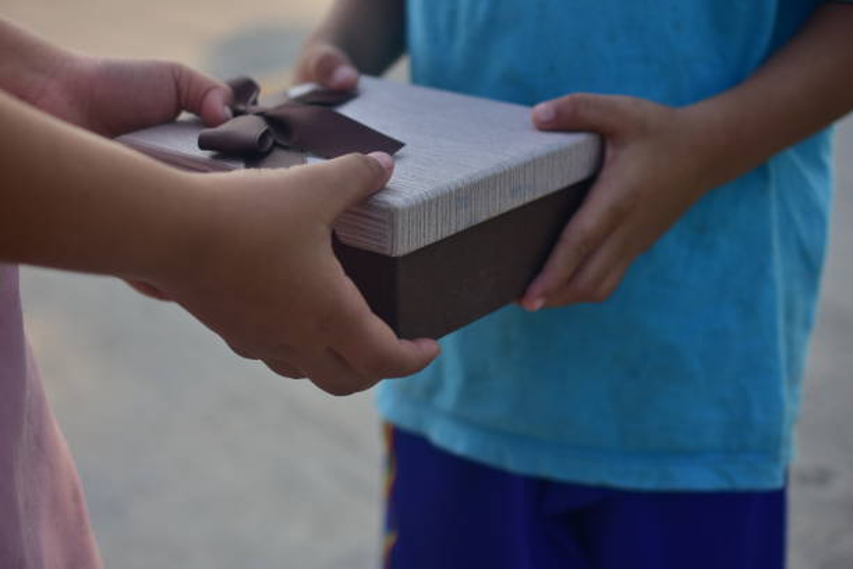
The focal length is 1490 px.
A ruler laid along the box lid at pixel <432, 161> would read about 213 mm.
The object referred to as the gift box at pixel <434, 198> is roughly 202 mm long.
